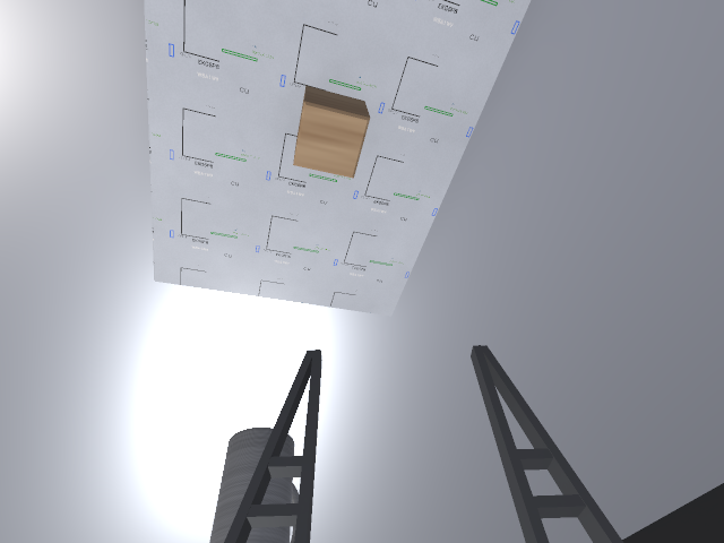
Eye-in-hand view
- nearer the camera, the mug at (239,479) or the block at (330,132): the block
- the mug at (239,479) → the block at (330,132) length: 31.0 centimeters
- the book at (250,123) z distance from camera: 20.2 centimeters
- camera range to the spot at pixel (338,252): 25.5 centimeters
- shallower of the spot at pixel (220,95) and the spot at pixel (462,463): the spot at pixel (220,95)
